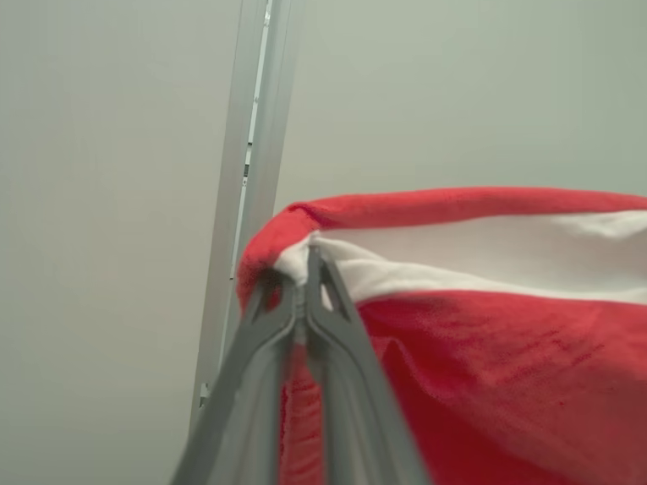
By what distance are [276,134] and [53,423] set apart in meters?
0.418

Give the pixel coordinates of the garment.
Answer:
(543, 385)

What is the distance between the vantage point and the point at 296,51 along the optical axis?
19.09 inches

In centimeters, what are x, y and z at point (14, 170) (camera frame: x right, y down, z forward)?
(-28.4, -6.7, 34.9)

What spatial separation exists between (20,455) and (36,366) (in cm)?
10.7

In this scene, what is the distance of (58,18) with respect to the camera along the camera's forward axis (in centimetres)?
34.1

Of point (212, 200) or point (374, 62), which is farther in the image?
point (374, 62)

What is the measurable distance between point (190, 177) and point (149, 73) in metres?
0.113

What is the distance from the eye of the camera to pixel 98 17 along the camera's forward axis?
35.8 centimetres

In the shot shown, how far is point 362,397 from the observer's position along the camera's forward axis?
66mm

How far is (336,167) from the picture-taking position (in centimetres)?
56.1

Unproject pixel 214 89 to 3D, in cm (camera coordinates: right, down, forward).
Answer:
(-11.8, -16.9, 43.9)

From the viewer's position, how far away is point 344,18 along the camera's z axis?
510mm

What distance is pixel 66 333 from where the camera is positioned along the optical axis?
1.344 feet

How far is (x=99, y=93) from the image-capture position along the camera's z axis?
0.375 m

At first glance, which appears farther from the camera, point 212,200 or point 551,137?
point 551,137

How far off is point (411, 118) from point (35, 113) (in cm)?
47.5

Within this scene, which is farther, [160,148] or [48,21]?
[160,148]
